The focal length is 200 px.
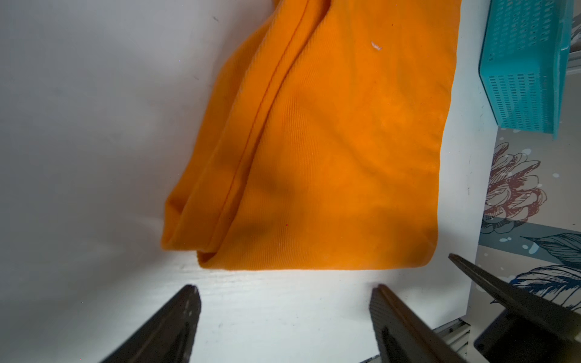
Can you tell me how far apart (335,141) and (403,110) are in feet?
0.348

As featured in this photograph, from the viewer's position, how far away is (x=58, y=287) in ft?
0.278

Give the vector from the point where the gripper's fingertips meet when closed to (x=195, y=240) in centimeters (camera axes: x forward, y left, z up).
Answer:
(0.4, 4.5, 2.2)

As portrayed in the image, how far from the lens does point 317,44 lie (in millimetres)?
122

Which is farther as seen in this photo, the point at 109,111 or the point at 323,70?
the point at 323,70

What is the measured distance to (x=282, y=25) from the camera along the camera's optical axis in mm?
110

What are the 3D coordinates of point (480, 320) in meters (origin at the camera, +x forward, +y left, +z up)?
(0.568, -0.539, -0.373)

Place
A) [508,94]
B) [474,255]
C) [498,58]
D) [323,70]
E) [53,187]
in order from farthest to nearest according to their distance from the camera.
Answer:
1. [474,255]
2. [508,94]
3. [498,58]
4. [323,70]
5. [53,187]

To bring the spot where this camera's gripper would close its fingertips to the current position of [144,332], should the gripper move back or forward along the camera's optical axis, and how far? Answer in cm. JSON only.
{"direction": "back", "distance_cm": 3.1}

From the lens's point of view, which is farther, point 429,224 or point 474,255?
point 474,255

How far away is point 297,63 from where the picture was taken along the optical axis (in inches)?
4.66

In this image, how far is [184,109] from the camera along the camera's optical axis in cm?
10.6

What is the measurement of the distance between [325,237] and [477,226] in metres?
0.606

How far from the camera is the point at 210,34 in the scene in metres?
0.110

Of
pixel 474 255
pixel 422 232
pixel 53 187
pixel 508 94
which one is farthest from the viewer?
pixel 474 255

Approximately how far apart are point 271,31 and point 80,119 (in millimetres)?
95

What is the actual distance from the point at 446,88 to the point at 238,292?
32.3 centimetres

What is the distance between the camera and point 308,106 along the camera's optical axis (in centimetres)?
12.8

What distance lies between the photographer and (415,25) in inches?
7.89

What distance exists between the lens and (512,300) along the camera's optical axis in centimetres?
17.0

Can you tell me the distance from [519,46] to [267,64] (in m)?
0.532

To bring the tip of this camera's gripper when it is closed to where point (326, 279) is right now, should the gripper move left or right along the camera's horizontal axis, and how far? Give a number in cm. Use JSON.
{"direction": "right", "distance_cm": 3.6}

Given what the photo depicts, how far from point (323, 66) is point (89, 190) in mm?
136

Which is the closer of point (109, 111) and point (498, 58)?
point (109, 111)

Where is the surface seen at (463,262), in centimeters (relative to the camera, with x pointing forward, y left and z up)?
(20.0, -17.4, -7.8)

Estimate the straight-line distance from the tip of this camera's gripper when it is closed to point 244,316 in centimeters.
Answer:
6.5

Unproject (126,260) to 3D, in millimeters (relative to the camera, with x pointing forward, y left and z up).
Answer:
(98, 77, -37)
